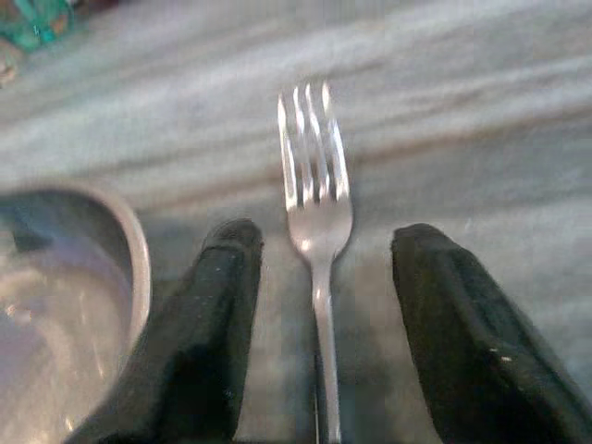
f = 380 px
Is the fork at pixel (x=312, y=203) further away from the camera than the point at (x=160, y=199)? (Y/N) N.
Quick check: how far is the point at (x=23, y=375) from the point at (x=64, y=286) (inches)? Approximately 1.2 in.
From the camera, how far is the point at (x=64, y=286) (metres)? Approximately 0.135 m.
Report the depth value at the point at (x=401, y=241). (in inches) Approximately 4.2 in.
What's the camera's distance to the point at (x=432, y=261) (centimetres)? Approximately 8.0 cm.
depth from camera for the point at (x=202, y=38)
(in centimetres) Approximately 24.3 cm.
